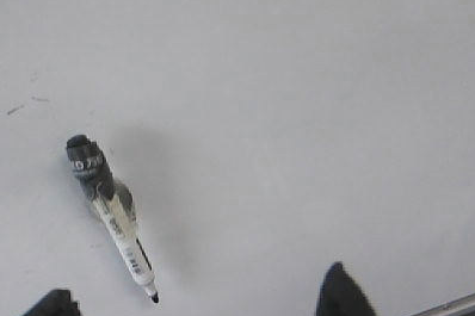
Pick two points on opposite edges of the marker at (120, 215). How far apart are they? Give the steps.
Actual size: about 2.2 cm
Edges: (105, 225), (134, 208)
Apparent size = sqrt((134 - 105)^2 + (225 - 208)^2) = 34 px
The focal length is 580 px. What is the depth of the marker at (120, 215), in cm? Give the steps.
Distance = focal length * actual size / apparent size = 580 * 2.2 / 34 = 37.5 cm
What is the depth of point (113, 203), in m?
0.364
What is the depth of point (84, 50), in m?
0.350
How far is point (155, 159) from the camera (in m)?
0.387
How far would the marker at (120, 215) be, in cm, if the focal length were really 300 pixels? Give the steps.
Distance = focal length * actual size / apparent size = 300 * 2.2 / 34 = 19.4 cm
